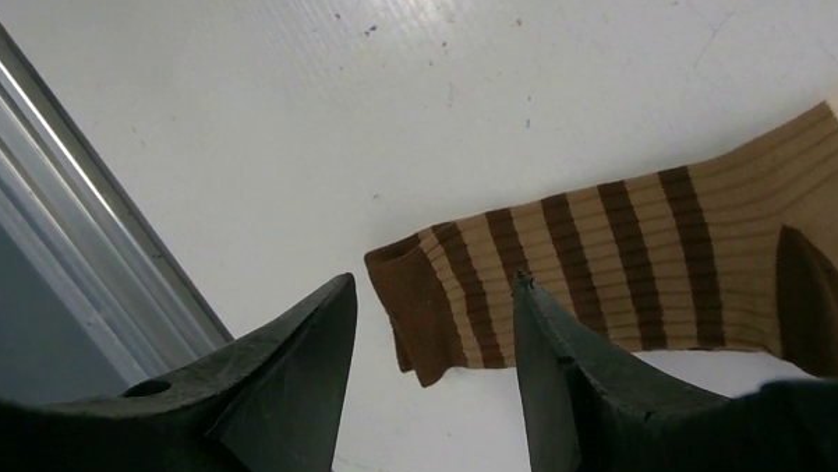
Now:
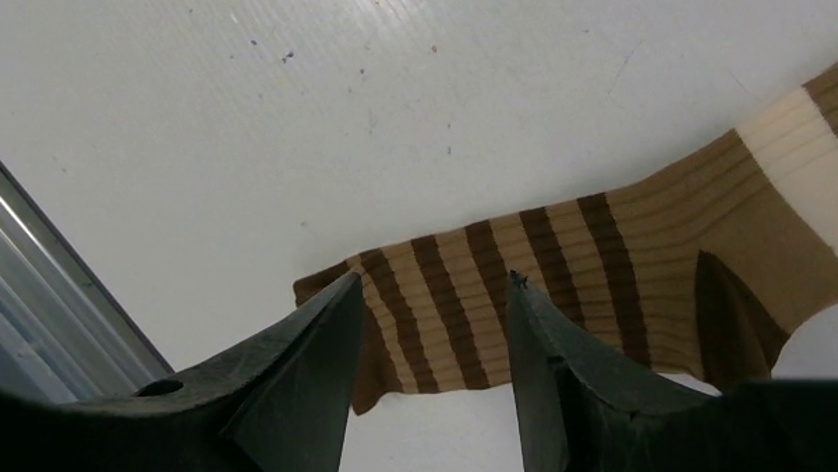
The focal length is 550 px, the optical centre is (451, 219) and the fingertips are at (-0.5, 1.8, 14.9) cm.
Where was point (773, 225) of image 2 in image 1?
out of view
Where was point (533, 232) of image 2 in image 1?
[610, 205]
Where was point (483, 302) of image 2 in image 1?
[556, 276]
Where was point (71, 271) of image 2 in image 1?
[143, 243]
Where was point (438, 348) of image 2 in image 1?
[507, 322]
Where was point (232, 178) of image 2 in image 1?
[307, 150]
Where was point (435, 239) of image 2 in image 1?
[510, 212]
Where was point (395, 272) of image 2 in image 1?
[467, 244]
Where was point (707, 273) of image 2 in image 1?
[790, 248]
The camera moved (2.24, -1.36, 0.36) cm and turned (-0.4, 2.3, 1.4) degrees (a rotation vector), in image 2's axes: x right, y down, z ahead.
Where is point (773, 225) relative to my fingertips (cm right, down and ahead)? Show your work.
Match in image 1: out of view, so can't triangulate
Depth by eye: about 19.4 cm
Right of the camera = (x - centre x) * depth / focal length = (773 - 451) * 19.4 / 550 = 11.4 cm
Down from the camera = (y - centre y) * depth / focal length = (225 - 219) * 19.4 / 550 = 0.2 cm
Offset = (right, down, depth) - fingertips = (11.4, 0.2, 19.4) - (-0.5, 1.8, 14.9) = (11.9, -1.6, 4.5) cm
Between the fingers? no
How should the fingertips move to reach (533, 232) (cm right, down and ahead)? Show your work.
Match in image 1: (610, 205)
Lens distortion: small
Corrected for the turn = (610, 205) rotated by (0.4, -2.3, -1.4) degrees = (586, 198)
Shift in x = 586 - 533 = 53 px
Pixels from centre = 586 - 451 = 135 px
Depth = (focal length * move right - pixels from centre * move ahead) / shift = (550 * 2.24 - 135 * 0.36) / 53 = (1232 - 48.6) / 53 = 1183.4 / 53 = 22.3 cm
Right of the camera = (x - centre x) * depth / focal length = (533 - 451) * 22.3 / 550 = 3.3 cm
Down from the camera = (y - centre y) * depth / focal length = (232 - 219) * 22.3 / 550 = 0.5 cm
Offset = (right, down, depth) - fingertips = (3.3, 0.5, 22.3) - (-0.5, 1.8, 14.9) = (3.8, -1.3, 7.4) cm
Between the fingers? no
